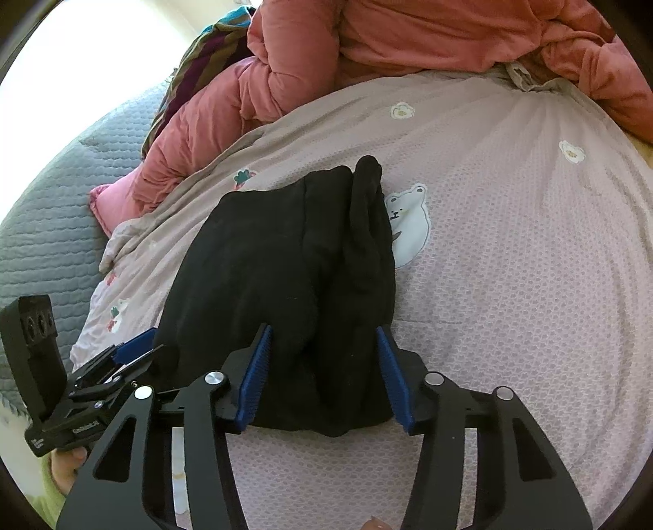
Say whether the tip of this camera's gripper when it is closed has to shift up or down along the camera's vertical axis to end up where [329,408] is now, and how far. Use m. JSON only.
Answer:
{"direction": "down", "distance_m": 0.035}

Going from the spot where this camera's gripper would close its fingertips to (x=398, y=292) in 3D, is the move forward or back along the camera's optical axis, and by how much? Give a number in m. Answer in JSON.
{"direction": "forward", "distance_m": 0.036}

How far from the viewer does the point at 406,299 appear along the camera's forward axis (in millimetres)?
159

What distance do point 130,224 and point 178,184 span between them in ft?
0.886

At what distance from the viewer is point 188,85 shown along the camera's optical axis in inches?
16.87

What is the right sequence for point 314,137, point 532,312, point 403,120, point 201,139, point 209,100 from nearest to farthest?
point 532,312
point 403,120
point 314,137
point 209,100
point 201,139

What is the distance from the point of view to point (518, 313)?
0.357 ft

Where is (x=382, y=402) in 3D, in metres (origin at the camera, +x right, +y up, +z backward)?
(0.029, -0.067, -0.111)

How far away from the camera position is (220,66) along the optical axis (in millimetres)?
420

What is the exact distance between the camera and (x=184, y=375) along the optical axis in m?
0.143

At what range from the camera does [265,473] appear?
0.119 m

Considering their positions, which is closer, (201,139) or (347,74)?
(347,74)

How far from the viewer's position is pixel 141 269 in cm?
45.5

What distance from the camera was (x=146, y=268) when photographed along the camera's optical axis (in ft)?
1.387

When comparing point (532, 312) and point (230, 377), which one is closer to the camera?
point (230, 377)

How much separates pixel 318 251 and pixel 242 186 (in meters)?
0.291

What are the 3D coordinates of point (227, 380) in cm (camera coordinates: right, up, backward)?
(-3.3, -3.8, -7.4)

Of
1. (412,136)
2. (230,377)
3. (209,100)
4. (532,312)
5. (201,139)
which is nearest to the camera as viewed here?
(230,377)

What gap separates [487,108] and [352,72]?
0.953 ft

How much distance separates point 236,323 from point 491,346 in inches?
5.79

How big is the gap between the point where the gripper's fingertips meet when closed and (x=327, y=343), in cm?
0.4

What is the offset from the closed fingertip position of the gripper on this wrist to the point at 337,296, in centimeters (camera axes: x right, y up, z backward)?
(0.6, 2.1, -0.9)

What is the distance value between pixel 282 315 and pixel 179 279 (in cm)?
13.4

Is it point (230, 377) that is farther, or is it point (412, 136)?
point (412, 136)

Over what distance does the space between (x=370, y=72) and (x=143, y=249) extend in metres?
0.667

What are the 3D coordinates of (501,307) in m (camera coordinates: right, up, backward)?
(0.103, -0.022, -0.118)

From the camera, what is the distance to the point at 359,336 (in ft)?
0.399
